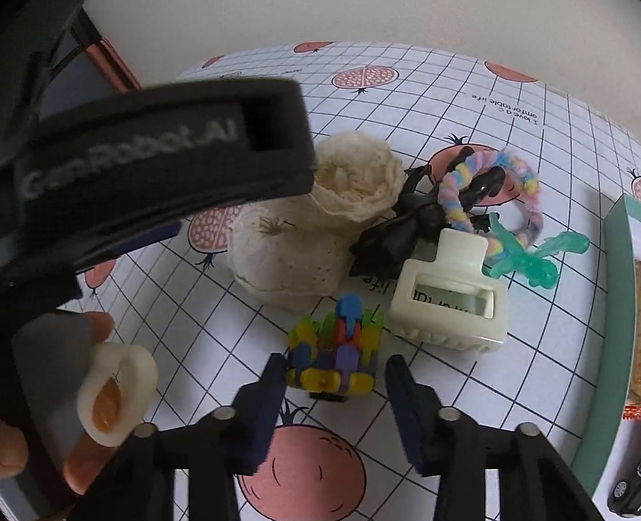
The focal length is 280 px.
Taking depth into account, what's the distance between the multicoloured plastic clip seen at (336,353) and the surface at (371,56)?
About 13.9 inches
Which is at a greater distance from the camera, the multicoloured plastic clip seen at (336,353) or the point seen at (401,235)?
The point seen at (401,235)
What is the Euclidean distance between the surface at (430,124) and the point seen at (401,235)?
About 5.3 inches
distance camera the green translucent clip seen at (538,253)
About 4.4 inches
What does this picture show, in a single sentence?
A black gripper reaches towards a small multicoloured plastic item on a patterned cloth, with several hair accessories lying nearby.
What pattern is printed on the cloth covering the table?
It has a black grid on white with reddish-pink fruit drawings.
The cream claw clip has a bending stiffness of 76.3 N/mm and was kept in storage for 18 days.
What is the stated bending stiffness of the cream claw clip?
76.3 N/mm
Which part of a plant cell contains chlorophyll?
Chlorophyll is found in the chloroplasts.
